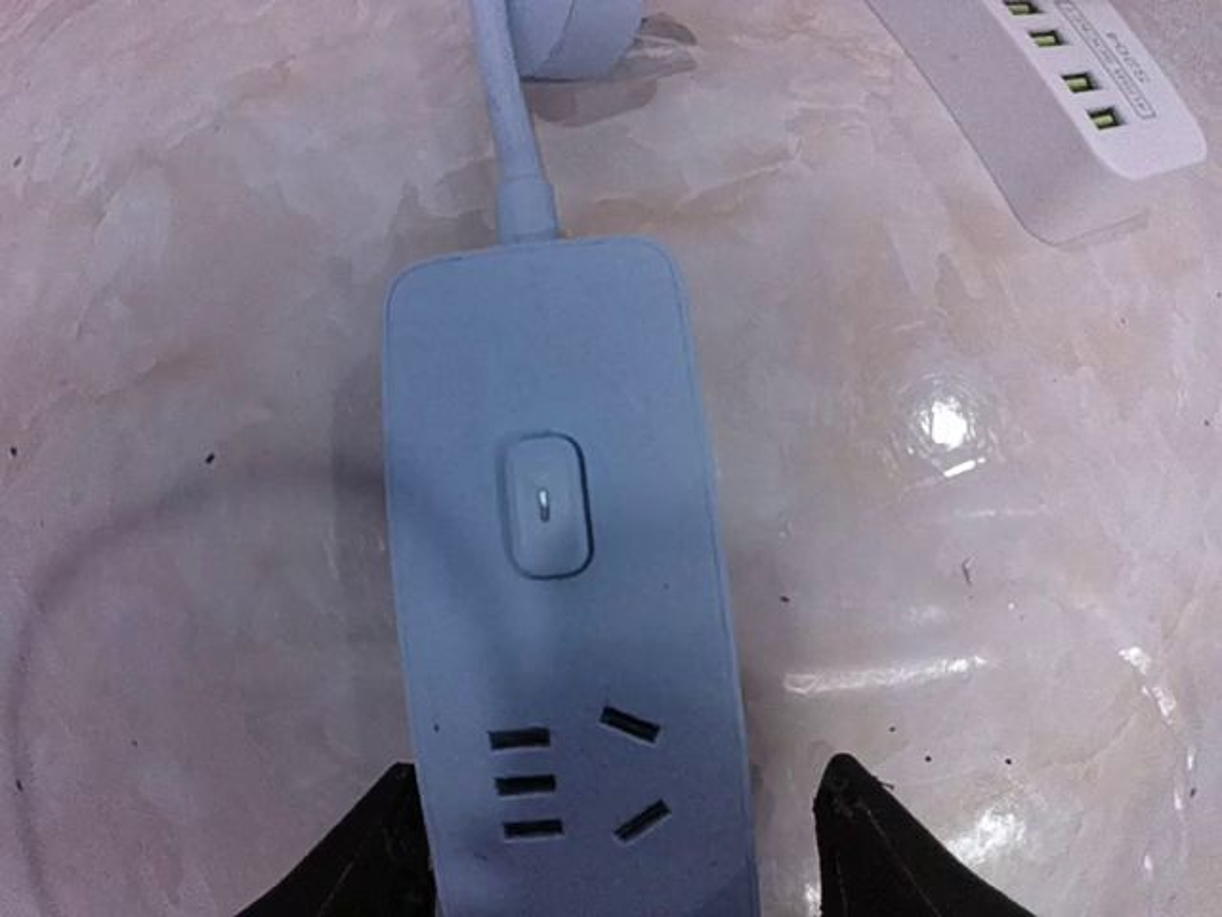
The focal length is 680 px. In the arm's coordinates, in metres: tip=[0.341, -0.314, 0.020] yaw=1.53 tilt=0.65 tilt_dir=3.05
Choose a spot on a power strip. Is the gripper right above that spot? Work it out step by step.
Power strip: pixel (1051, 85)
Spot straight below the gripper: (621, 793)
Offset right in the picture ~ 0.088 m
Offset up in the picture ~ 0.122 m
Picture right, in the arm's axes = (cos(yaw), sin(yaw)) = (cos(1.53), sin(1.53)) = (0.041, 0.999)
Picture up, in the arm's axes = (-sin(yaw), cos(yaw)) = (-0.999, 0.041)
Move = offset right * picture right + offset up * picture up = 0.088 * (0.041, 0.999) + 0.122 * (-0.999, 0.041) = (-0.118, 0.093) m
Target = tip + move = (0.341, -0.314) + (-0.118, 0.093) = (0.223, -0.221) m
Length of the move = sqrt((-0.118)**2 + 0.093**2) = 0.150 m
Lined up (within 0.02 m)? 0.150 >= 0.02, so no
